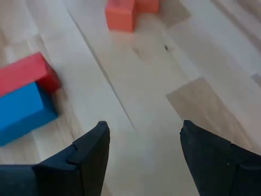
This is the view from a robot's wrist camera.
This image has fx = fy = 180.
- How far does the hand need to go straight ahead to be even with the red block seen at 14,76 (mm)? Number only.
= 58
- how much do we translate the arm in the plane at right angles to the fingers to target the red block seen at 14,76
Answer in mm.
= 112 left, 22 up
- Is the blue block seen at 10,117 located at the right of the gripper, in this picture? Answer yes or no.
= no
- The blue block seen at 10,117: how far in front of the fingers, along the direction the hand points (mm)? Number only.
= 32
